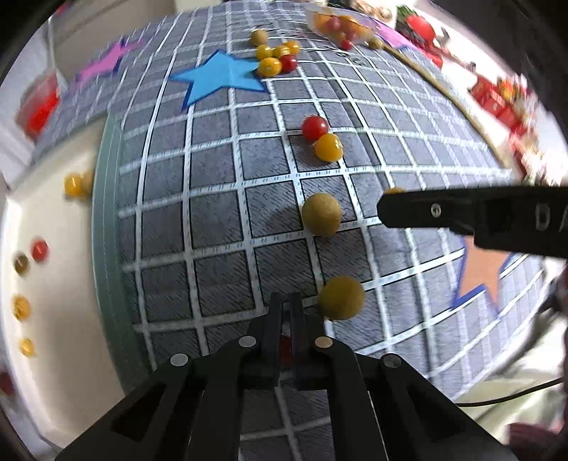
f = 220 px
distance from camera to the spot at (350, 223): 5.8 in
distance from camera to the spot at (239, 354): 2.7 in
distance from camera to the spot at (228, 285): 5.1 in
